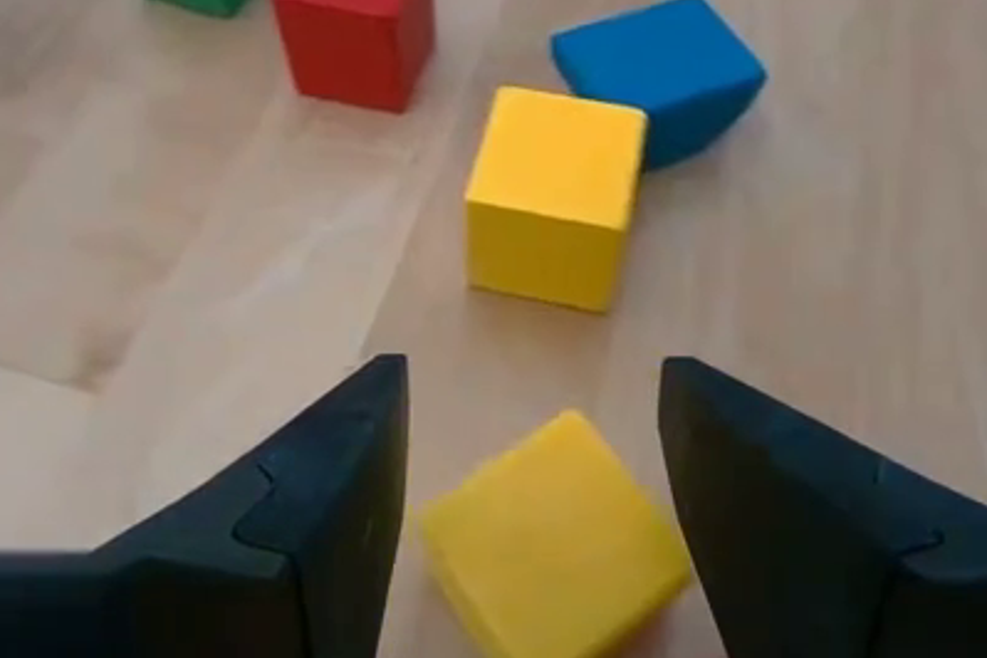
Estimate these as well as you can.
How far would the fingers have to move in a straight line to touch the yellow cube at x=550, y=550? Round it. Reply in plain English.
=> The gap from the gripper tips to the yellow cube at x=550, y=550 is around 2 centimetres.
